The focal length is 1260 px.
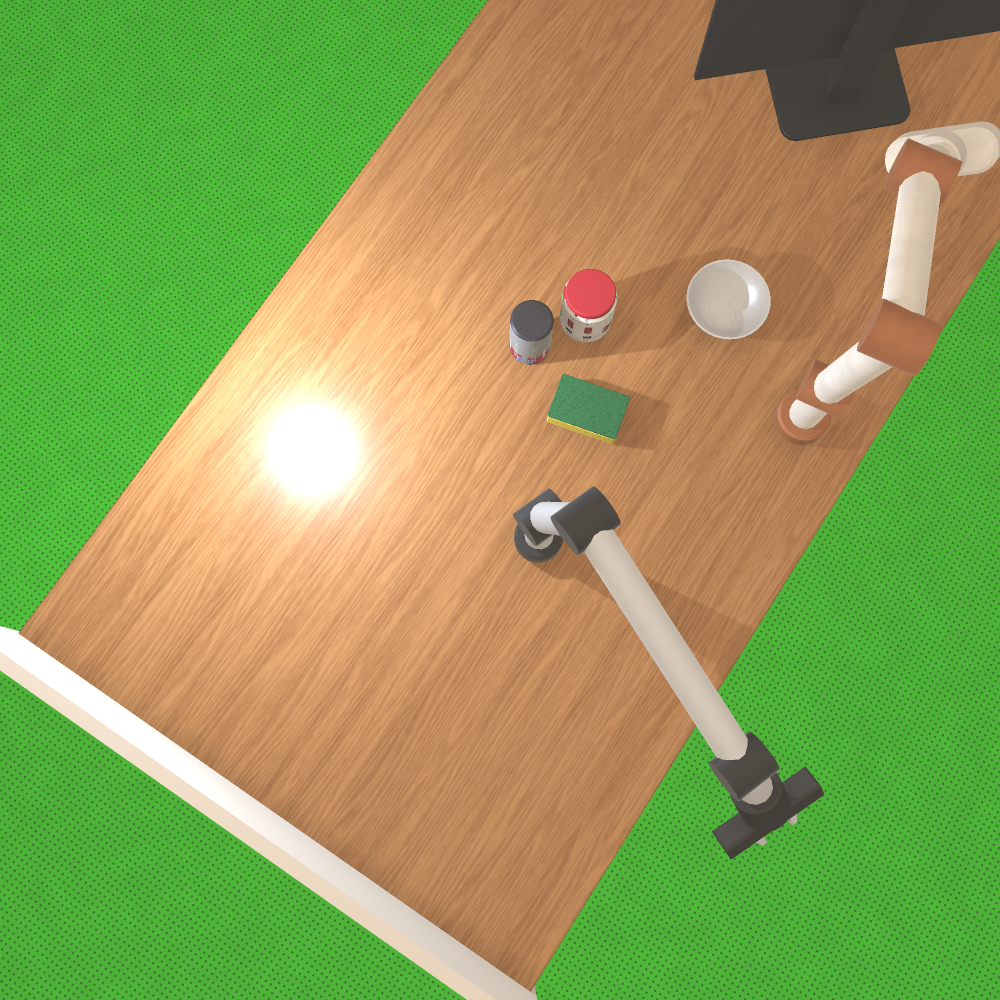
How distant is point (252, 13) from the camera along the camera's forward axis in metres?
3.180

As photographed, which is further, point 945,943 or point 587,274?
point 945,943

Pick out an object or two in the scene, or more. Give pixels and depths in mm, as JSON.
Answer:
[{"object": "sponge", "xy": [588, 409], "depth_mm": 1956}, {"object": "monitor", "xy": [828, 35], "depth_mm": 1934}]

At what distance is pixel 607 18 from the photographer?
2135 mm

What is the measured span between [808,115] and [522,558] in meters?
0.881

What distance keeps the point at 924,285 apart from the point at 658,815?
5.457ft

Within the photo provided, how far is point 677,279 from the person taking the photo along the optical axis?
6.696ft

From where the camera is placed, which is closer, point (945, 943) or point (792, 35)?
point (792, 35)

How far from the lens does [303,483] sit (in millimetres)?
1971

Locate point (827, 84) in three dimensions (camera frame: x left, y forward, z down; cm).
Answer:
(-53.8, 207.0, -68.2)

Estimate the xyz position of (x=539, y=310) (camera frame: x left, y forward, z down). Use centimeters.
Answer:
(-6.0, 190.1, -28.6)

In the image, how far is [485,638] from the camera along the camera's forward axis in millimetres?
1923

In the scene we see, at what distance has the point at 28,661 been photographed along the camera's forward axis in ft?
5.698

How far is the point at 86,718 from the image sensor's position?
1651mm

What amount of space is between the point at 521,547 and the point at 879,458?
1.355m

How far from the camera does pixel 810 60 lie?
199.9 centimetres

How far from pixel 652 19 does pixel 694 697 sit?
1.228 metres

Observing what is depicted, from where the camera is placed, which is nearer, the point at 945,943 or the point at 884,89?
the point at 884,89
